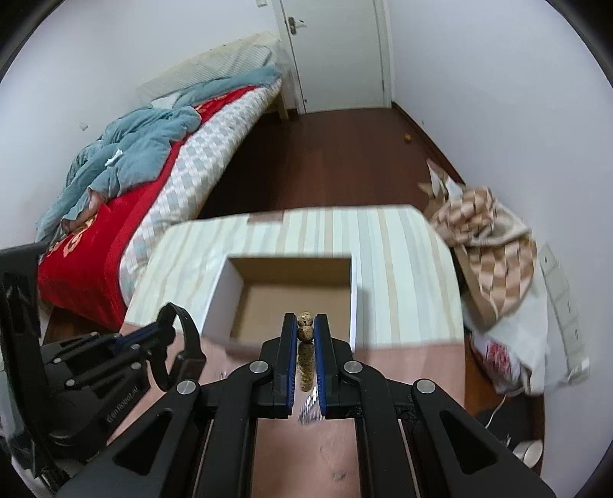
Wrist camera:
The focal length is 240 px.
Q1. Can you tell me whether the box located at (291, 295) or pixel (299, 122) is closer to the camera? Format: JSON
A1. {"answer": "box located at (291, 295)"}

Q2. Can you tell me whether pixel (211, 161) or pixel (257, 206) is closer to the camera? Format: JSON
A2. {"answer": "pixel (211, 161)"}

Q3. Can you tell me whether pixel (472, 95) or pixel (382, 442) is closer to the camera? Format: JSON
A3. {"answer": "pixel (382, 442)"}

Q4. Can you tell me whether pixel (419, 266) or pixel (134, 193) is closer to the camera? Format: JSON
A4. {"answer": "pixel (419, 266)"}

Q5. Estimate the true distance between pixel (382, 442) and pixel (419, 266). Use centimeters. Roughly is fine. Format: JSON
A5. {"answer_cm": 33}

